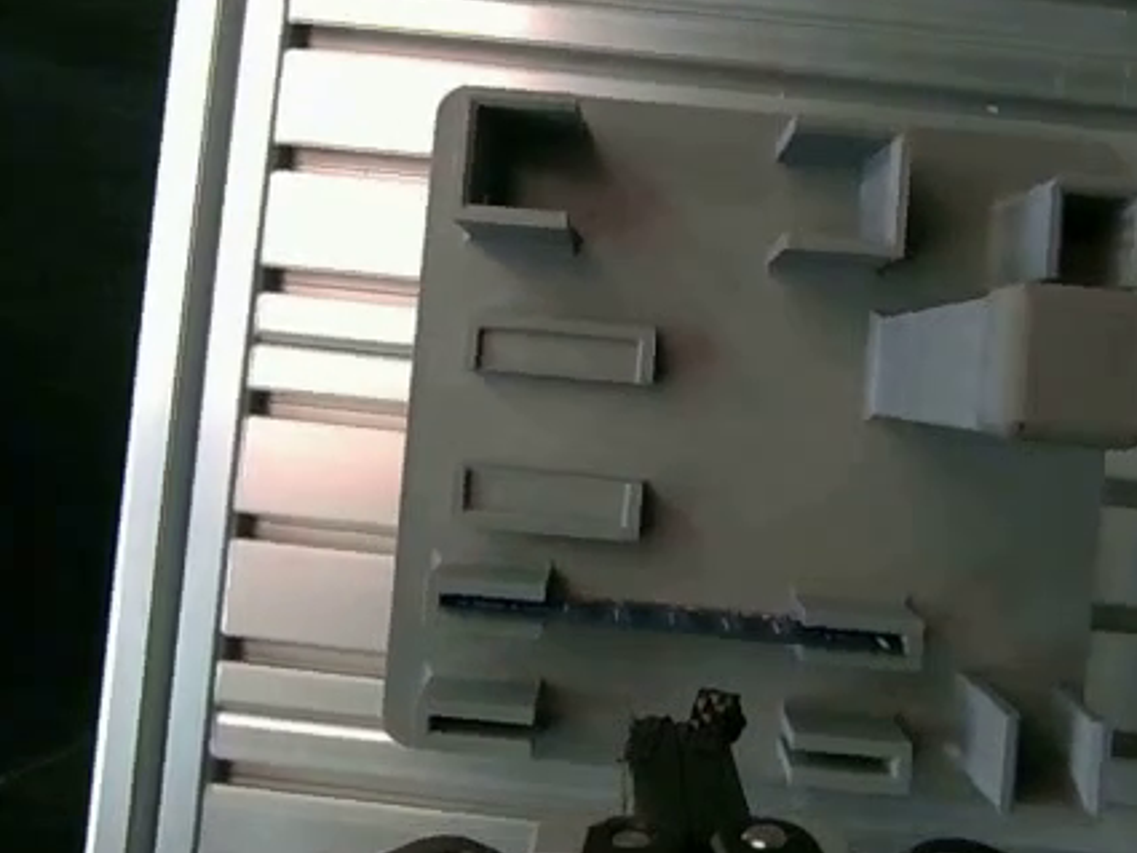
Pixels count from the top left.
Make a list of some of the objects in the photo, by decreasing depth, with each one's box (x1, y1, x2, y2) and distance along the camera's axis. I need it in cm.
gray plastic block: [455, 96, 594, 257]; 33.2 cm
gray plastic block: [471, 316, 658, 385]; 32.2 cm
gray plastic block: [457, 463, 645, 543]; 32.2 cm
gray plastic block: [768, 120, 910, 270]; 30.7 cm
gray plastic block: [420, 674, 543, 754]; 30.7 cm
gray plastic block: [779, 701, 912, 797]; 30.6 cm
gray plastic block: [795, 594, 926, 671]; 30.5 cm
gray plastic block: [947, 674, 1019, 810]; 30.2 cm
gray plastic block: [1054, 690, 1113, 816]; 29.5 cm

